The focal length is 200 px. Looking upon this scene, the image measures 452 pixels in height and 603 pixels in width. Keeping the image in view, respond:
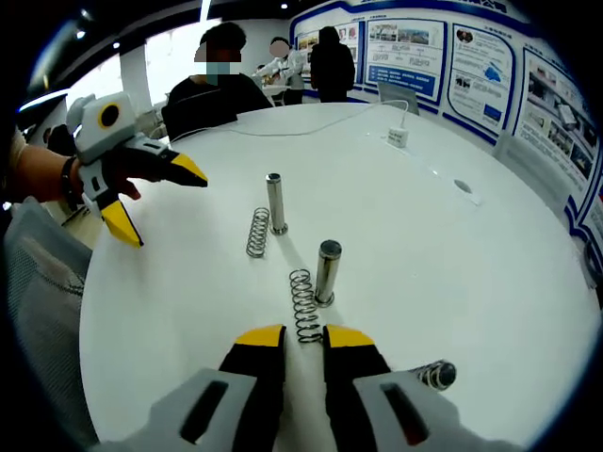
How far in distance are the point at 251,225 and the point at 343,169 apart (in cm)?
16.6

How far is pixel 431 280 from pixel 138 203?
0.389 metres

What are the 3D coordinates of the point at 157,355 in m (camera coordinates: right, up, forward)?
(-0.110, -0.091, 0.095)

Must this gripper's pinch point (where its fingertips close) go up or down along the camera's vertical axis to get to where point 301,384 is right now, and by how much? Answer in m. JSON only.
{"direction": "down", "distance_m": 0.030}

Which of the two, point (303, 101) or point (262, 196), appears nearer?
point (262, 196)

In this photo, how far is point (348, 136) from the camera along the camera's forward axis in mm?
385

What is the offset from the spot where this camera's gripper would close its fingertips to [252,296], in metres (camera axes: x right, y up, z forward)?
(-0.043, 0.015, 0.013)

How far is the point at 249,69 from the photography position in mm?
3155

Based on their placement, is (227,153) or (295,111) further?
(295,111)

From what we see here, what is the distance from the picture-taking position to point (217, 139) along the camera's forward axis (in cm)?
39.5

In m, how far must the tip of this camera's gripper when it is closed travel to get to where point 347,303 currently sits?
0.030

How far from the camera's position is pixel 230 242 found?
0.175 meters

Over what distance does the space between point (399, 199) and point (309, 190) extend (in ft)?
0.372

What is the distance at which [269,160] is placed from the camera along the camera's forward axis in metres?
0.295

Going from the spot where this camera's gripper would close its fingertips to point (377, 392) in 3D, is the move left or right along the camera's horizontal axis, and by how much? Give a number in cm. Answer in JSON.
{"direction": "right", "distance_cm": 1.8}

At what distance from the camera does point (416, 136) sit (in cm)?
44.7

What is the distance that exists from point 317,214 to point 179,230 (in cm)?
15.3

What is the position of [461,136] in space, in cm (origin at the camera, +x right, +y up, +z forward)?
(155.1, 96.1, 134.0)

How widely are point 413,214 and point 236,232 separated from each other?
19.4 cm

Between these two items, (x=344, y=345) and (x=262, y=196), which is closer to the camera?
(x=344, y=345)

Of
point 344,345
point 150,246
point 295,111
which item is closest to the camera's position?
point 344,345

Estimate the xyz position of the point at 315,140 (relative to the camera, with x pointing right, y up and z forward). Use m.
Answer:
(0.019, 0.179, 0.358)

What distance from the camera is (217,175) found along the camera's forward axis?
267 mm

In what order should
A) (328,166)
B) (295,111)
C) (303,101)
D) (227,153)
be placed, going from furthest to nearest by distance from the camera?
(303,101), (295,111), (227,153), (328,166)

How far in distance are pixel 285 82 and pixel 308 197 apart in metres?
2.404

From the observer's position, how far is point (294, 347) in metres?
0.113

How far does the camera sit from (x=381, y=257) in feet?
0.536
